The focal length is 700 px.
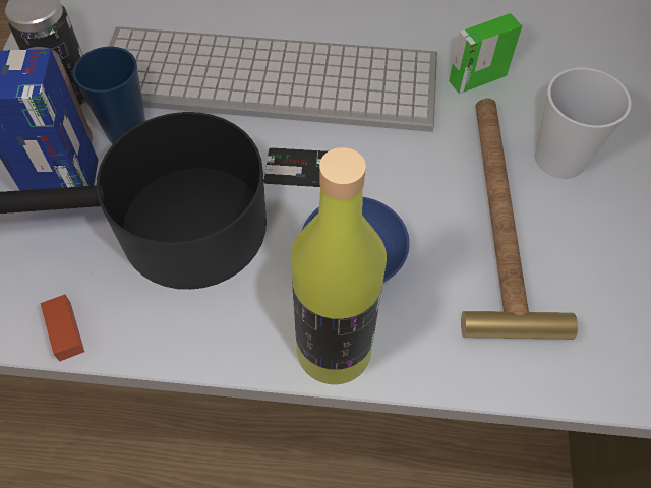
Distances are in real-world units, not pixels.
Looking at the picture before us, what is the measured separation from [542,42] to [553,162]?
0.229 m

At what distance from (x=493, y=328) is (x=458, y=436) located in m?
0.677

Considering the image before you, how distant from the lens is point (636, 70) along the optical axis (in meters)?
0.924

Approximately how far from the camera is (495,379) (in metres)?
0.699

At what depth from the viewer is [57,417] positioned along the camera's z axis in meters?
1.326

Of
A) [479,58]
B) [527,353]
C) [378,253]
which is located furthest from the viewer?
[479,58]

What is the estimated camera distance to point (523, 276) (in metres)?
0.761

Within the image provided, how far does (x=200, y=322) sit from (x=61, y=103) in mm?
269

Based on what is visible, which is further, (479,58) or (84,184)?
(479,58)

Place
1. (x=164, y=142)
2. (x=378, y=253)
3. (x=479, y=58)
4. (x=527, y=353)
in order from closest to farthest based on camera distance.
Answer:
(x=378, y=253)
(x=527, y=353)
(x=164, y=142)
(x=479, y=58)

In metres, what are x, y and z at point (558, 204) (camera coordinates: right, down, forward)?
(0.267, -0.045, 0.811)

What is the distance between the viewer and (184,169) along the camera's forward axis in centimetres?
82.9

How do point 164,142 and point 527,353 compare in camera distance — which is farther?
point 164,142

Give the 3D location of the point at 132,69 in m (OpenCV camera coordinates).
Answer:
(-0.222, -0.201, 0.801)

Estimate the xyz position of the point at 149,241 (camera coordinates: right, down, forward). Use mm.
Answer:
(-170, -2, 669)

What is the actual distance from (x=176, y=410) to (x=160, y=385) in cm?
66.4

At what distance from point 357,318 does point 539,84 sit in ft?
1.622

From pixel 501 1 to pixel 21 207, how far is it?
70.0 cm

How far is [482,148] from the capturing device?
0.833m

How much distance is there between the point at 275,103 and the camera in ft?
2.860

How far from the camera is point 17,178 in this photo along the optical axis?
759 mm

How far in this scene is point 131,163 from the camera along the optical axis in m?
0.770
